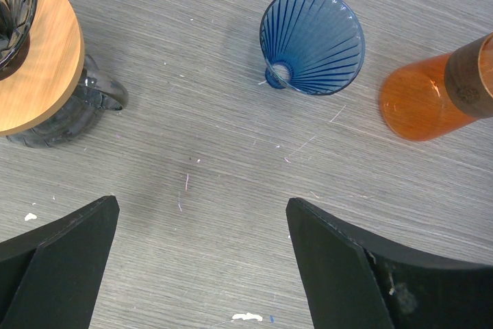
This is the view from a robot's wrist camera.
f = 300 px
How far forward of the tool tip is the orange carafe seen at 439,89, along the tool axis? -> 5.9 inches
is the blue dripper seen at 311,44 left of the jaws
Reply YES or NO. -> NO
Where does the orange carafe seen at 439,89 sit laterally compared with the fingertips? -> right: 8.8 inches
In the approach direction, what's the distance between the fingertips and the blue dripper seen at 311,44? -> 7.3 inches
